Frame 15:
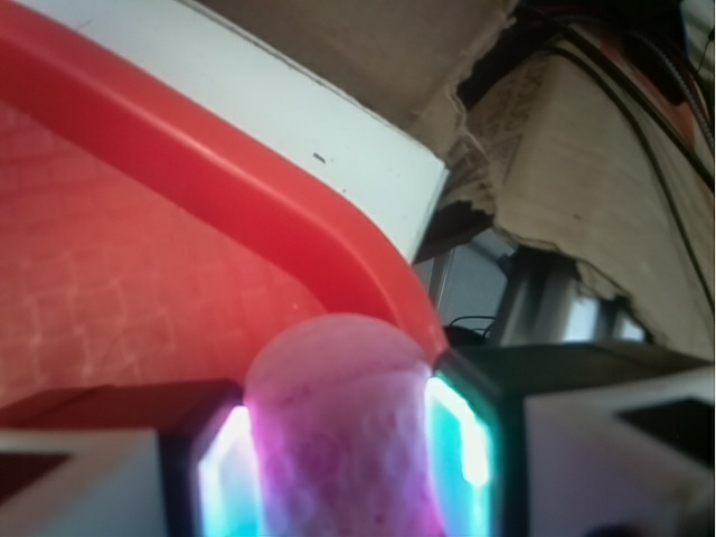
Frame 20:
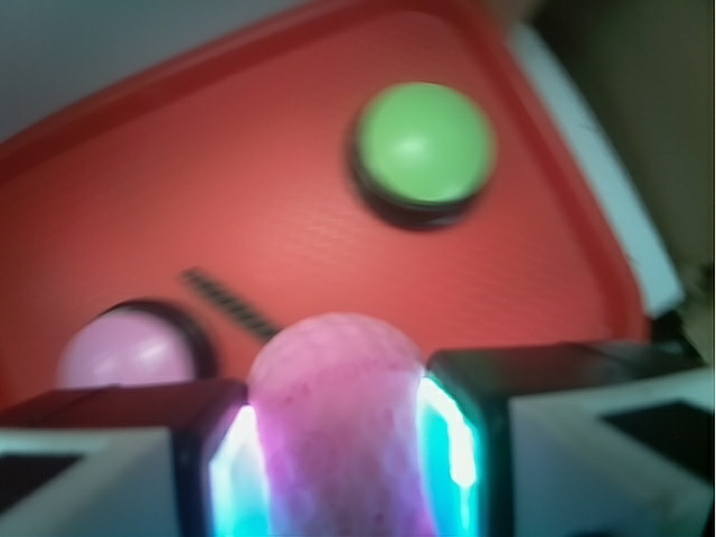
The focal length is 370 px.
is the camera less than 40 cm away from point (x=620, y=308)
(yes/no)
yes
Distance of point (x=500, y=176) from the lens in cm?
23.5
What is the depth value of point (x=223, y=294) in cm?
22.5
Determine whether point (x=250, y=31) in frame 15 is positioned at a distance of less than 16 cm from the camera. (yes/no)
yes
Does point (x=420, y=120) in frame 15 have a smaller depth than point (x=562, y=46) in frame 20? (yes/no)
yes
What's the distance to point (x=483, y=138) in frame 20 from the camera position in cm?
20.1
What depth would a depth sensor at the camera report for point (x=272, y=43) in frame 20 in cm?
23.9
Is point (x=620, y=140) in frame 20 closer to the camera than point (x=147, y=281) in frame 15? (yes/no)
no
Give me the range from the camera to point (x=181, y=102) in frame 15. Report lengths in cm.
7.7
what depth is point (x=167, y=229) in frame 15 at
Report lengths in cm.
8.5
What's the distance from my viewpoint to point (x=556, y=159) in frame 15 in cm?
10.9
